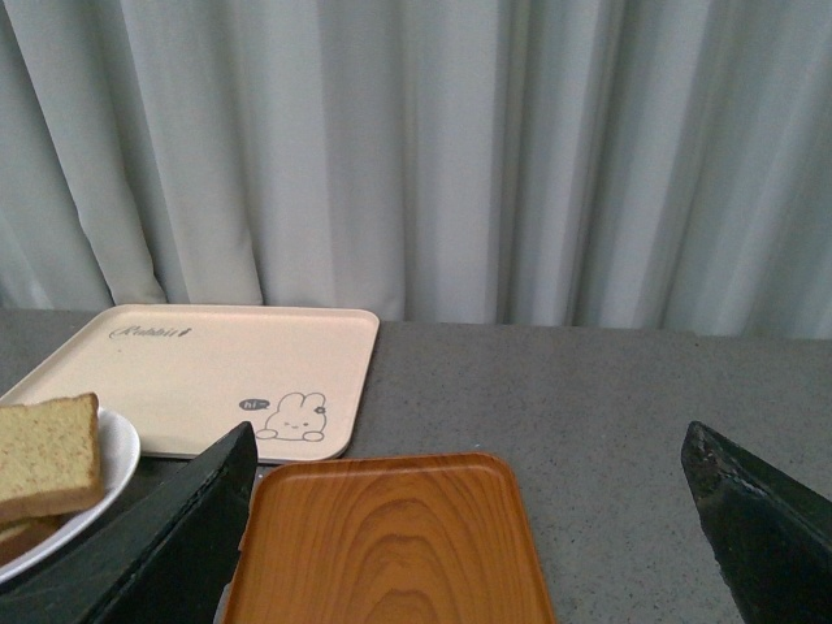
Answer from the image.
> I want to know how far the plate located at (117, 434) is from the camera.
435 millimeters
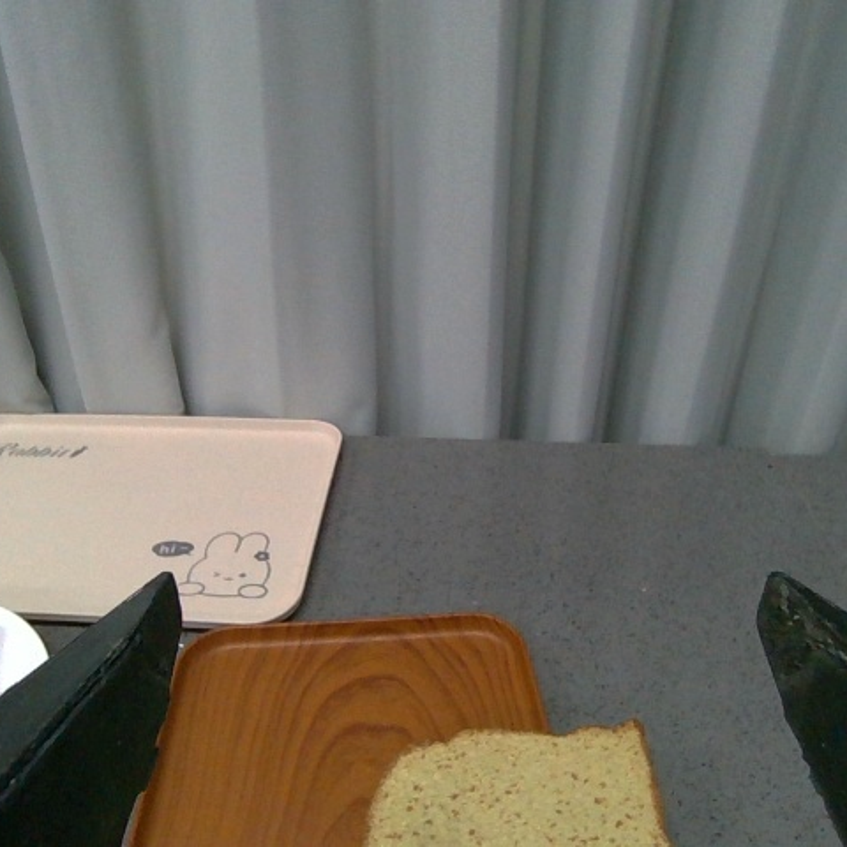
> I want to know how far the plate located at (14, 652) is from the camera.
414 millimeters
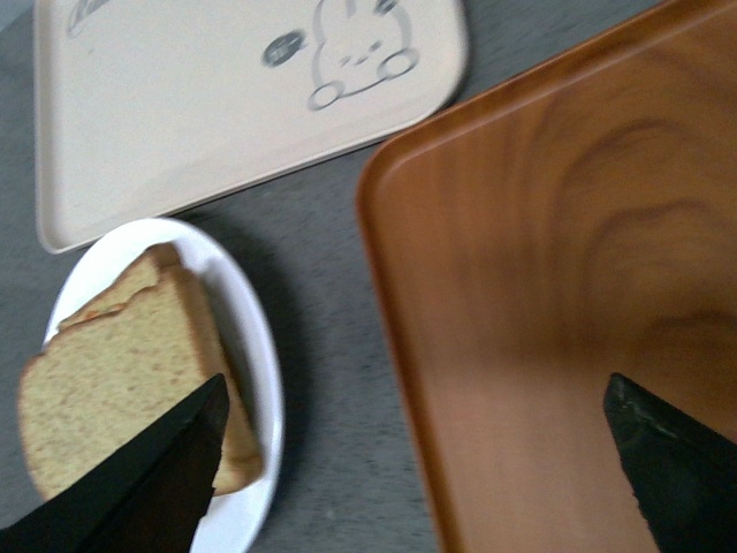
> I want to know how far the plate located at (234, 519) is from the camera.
242 millimeters
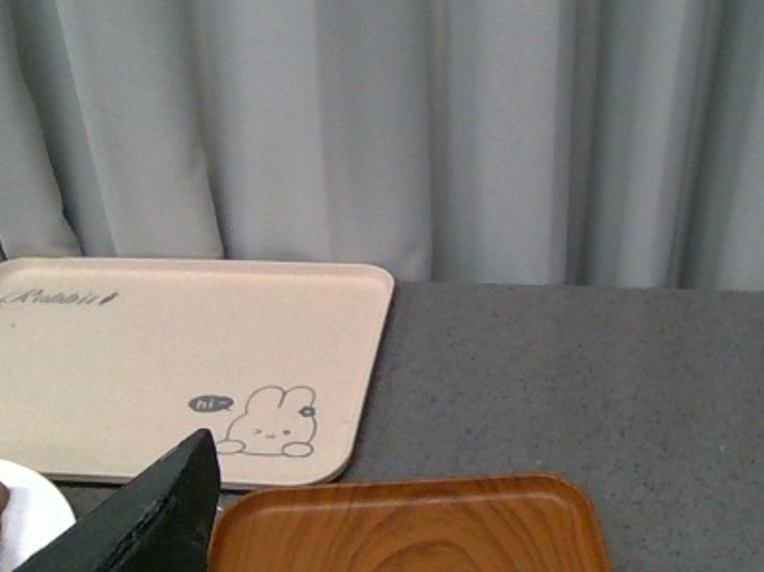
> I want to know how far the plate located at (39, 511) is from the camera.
415 millimeters
